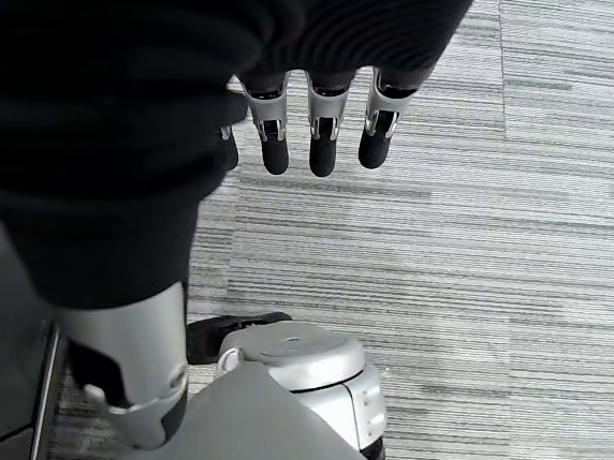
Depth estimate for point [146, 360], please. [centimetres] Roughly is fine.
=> 7cm.
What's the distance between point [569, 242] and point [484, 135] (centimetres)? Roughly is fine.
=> 22cm.
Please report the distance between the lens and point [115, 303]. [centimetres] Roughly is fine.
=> 6cm.
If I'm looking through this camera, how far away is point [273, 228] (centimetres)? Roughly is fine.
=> 55cm.
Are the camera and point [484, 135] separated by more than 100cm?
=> No.
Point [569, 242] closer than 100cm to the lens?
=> Yes.
